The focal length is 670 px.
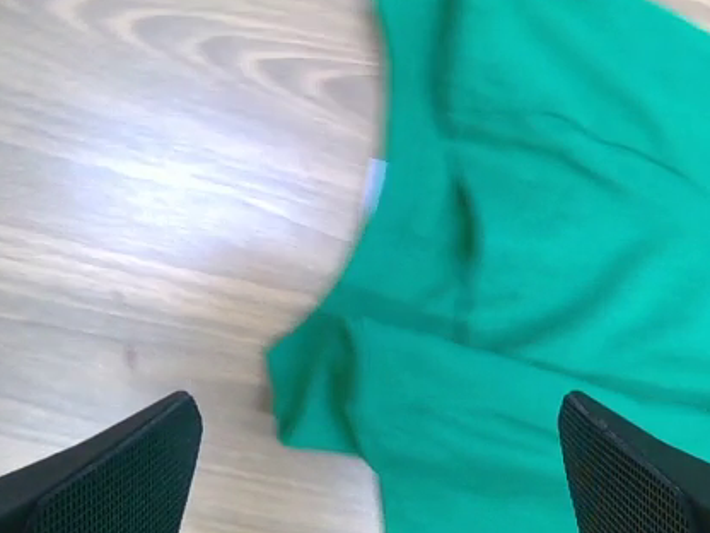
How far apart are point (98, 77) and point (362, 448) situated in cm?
18.6

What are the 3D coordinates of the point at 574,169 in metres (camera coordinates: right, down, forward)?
(0.103, -0.045, 0.311)

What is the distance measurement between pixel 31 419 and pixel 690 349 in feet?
0.994

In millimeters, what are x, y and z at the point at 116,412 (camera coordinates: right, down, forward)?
(-100, 62, 283)

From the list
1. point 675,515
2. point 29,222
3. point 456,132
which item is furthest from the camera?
point 456,132

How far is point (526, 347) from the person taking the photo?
0.993 feet

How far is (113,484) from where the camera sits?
0.351ft

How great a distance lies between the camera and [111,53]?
0.927 ft

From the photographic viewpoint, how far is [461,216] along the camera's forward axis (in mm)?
305

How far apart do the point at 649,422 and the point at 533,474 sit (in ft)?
0.215

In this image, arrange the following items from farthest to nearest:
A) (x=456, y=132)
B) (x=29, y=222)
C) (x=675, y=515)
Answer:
(x=456, y=132), (x=29, y=222), (x=675, y=515)

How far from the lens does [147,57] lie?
0.285 metres

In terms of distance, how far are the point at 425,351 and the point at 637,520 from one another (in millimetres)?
197

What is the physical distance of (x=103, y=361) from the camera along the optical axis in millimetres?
282

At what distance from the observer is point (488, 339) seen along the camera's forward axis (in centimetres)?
30.0

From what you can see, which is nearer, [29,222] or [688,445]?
[29,222]

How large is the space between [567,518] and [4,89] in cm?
31.2

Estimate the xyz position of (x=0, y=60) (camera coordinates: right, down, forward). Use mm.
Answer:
(-137, -79, 276)

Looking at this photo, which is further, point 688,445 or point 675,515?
point 688,445

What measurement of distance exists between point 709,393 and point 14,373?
32.2 centimetres

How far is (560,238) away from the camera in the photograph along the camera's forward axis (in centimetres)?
30.8

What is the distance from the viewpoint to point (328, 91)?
0.972 feet
